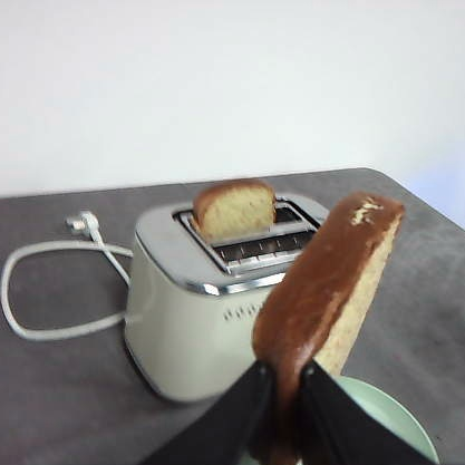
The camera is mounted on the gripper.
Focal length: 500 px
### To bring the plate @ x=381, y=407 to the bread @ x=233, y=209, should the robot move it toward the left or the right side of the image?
left

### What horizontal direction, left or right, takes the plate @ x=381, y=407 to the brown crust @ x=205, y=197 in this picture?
left

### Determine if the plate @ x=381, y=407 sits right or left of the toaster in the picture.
right

